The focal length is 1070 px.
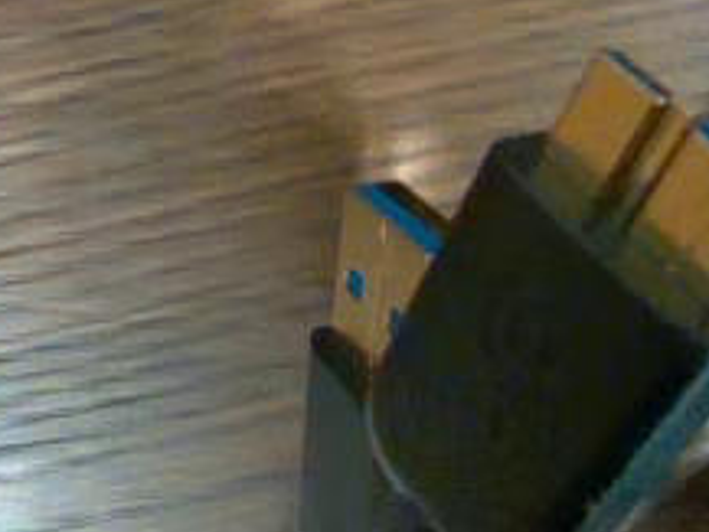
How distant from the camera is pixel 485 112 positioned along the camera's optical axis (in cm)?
7.7

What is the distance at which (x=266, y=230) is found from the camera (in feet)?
0.266

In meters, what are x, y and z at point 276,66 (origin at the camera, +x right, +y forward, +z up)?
(-0.006, 0.076, 0.014)

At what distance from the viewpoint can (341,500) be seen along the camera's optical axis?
7.9cm

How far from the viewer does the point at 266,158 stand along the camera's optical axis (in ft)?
0.259

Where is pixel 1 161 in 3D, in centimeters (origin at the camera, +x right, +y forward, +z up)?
(-2.6, 7.9, 0.8)

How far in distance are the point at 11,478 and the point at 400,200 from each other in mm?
42

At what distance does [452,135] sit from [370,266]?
0.011 meters

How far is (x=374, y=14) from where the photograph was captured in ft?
0.245

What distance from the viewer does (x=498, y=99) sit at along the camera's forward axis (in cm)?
7.7

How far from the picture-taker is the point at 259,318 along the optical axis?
0.084 metres

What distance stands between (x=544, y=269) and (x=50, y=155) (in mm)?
41

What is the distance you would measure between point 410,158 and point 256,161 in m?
0.011

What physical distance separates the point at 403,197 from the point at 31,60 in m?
0.028

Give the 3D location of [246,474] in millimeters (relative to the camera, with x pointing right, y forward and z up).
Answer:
(-9, 90, -18)

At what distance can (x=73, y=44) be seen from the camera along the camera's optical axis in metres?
0.076

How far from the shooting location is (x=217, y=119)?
3.06 inches

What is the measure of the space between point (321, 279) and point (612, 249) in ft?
0.108
